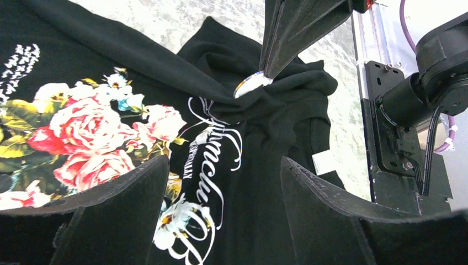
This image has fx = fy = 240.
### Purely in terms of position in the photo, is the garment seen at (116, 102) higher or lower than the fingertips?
Higher.

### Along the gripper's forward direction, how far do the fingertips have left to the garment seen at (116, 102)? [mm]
Roughly 125 mm.

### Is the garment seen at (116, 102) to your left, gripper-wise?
yes

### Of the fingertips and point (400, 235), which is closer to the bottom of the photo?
Point (400, 235).

